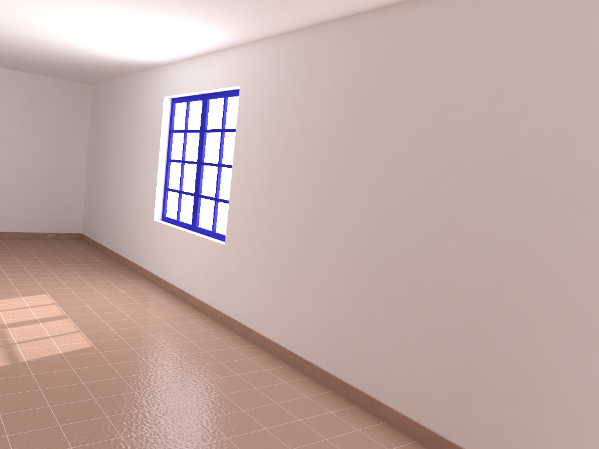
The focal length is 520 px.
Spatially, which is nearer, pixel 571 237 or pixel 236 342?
pixel 571 237

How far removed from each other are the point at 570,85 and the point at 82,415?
2.93 m

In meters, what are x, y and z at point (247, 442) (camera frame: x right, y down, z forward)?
(-0.27, 1.13, 2.70)

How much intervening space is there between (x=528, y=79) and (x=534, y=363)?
1.33 m

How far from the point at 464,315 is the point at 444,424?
0.61m

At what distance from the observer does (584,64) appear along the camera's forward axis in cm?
226

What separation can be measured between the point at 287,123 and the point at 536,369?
2.48 m

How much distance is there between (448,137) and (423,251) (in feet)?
2.11

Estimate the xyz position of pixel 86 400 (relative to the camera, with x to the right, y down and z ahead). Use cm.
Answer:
(-121, 101, 296)

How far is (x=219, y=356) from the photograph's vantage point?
12.8 feet

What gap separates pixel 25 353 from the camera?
355 centimetres

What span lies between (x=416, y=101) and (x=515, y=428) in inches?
70.9

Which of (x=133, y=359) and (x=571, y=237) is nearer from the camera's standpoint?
(x=571, y=237)

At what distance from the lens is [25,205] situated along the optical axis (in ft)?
26.1

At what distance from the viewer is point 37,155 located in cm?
796

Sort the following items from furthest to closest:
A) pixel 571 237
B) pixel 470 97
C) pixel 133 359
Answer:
pixel 133 359 → pixel 470 97 → pixel 571 237

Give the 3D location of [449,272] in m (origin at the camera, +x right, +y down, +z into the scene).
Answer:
(0.81, 0.26, 2.78)

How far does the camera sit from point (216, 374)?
139 inches

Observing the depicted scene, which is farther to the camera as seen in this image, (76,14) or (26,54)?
(26,54)

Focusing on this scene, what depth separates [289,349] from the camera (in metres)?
3.90

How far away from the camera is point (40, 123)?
7916 mm

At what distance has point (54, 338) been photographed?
390 centimetres

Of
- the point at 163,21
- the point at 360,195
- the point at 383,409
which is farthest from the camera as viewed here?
the point at 163,21
